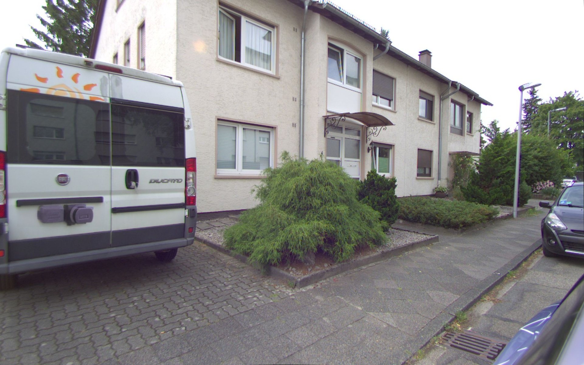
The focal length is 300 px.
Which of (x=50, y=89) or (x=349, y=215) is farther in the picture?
(x=349, y=215)

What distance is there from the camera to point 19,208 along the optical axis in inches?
113

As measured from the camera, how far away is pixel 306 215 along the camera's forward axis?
14.5 feet

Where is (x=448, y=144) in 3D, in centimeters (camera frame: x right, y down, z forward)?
(844, -172, 1587)

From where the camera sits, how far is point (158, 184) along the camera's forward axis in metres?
3.69

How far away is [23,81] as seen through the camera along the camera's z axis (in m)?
2.90

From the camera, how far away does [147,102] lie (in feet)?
11.7

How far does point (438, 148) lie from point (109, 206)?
16.1 metres

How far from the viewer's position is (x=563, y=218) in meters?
5.61

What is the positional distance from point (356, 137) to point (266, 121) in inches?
134

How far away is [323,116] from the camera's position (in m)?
8.86

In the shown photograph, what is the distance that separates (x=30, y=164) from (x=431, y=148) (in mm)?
15935

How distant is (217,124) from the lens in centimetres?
749

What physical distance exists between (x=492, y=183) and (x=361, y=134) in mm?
6092

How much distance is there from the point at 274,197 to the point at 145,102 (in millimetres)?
2208

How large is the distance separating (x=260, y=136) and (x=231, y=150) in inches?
40.7

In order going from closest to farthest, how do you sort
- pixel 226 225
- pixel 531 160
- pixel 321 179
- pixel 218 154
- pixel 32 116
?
pixel 32 116, pixel 321 179, pixel 226 225, pixel 218 154, pixel 531 160

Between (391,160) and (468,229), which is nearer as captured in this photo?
(468,229)

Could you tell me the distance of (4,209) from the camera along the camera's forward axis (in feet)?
9.12

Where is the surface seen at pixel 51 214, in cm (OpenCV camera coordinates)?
(-235, 33, 299)

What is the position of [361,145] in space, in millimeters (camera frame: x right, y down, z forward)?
(2528, -1108, 10403)

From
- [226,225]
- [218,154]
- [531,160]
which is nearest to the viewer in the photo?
[226,225]

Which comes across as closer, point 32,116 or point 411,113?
point 32,116
